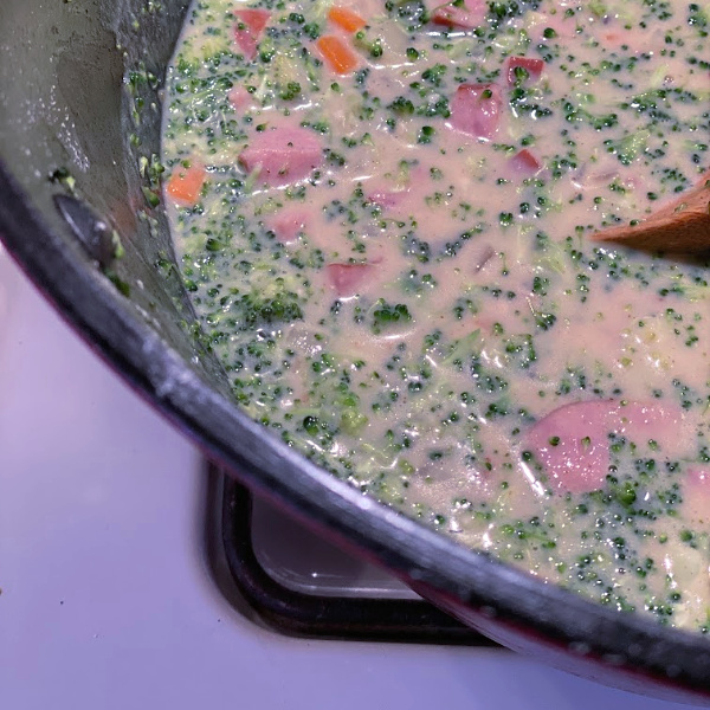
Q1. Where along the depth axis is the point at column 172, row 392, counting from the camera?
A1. The camera sees the point at column 172, row 392 at a depth of 33.7 centimeters.

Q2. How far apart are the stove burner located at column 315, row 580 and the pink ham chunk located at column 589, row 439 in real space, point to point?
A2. The real-world distance between the stove burner located at column 315, row 580 and the pink ham chunk located at column 589, row 439 is approximately 9.1 centimeters.

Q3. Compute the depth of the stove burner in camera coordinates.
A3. Relative to the camera, the stove burner sits at a depth of 43.8 centimeters.

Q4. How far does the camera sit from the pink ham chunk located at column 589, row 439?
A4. From the lens, the pink ham chunk located at column 589, row 439 is about 42.2 centimeters away.

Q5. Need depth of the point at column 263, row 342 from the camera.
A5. Looking through the camera, the point at column 263, row 342 is about 44.1 centimeters away.

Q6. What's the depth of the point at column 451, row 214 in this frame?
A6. From where the picture was taken, the point at column 451, row 214 is about 46.2 centimeters away.

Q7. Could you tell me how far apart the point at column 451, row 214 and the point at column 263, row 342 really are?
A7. The direct distance between the point at column 451, row 214 and the point at column 263, row 342 works out to 7.4 centimeters.

